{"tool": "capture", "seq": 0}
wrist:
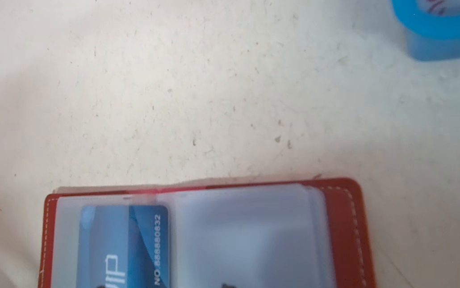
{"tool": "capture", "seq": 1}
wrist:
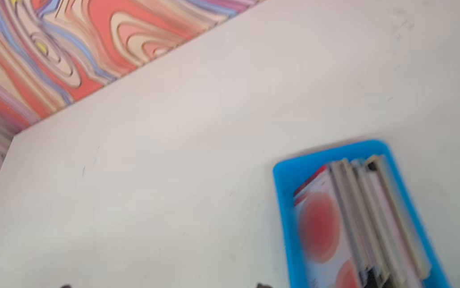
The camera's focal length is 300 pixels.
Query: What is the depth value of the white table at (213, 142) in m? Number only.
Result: 0.412
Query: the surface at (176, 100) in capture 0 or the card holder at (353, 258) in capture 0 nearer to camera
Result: card holder at (353, 258) in capture 0
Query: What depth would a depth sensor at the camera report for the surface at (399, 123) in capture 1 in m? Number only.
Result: 0.336
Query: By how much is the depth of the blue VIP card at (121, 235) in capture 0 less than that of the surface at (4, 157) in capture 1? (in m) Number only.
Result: 0.550
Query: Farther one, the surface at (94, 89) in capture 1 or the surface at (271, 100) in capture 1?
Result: surface at (94, 89) in capture 1
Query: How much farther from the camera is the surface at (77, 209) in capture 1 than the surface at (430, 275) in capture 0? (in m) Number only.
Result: 0.337
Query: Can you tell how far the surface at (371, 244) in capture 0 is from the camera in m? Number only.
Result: 0.116
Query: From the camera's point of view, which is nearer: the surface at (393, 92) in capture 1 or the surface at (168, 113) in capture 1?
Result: surface at (393, 92) in capture 1
